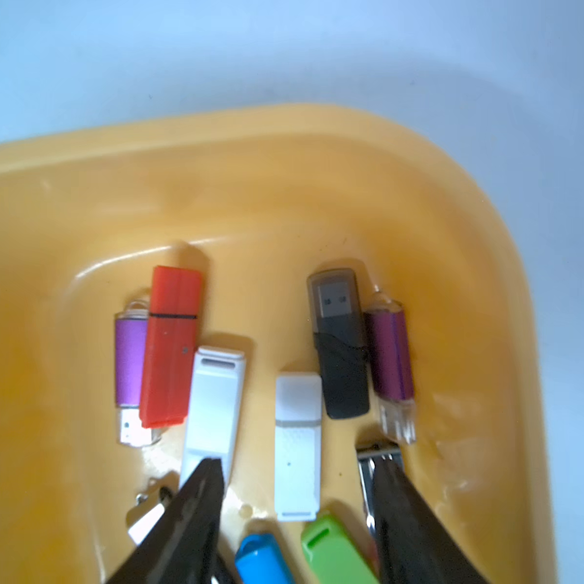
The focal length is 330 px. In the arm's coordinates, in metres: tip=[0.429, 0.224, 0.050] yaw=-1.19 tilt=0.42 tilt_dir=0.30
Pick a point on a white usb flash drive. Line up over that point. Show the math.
White usb flash drive: at (297, 444)
Spot straight below the gripper: (287, 430)
Offset right in the picture: about 0.004 m
Offset up in the picture: about -0.005 m
Picture right, in the arm's axes = (cos(yaw), sin(yaw)) = (cos(-1.19), sin(-1.19)) = (0.372, -0.928)
Picture up, in the arm's axes = (-sin(yaw), cos(yaw)) = (0.928, 0.372)
Move = offset right * picture right + offset up * picture up = 0.004 * (0.372, -0.928) + (-0.005) * (0.928, 0.372) = (-0.003, -0.006) m
New position = tip + move = (0.429, 0.224) + (-0.003, -0.006) = (0.426, 0.218) m
Length of the move = sqrt((-0.003)^2 + (-0.006)^2) = 0.007 m
Lined up before moving (within 0.02 m)? 0.007 < 0.02, so yes
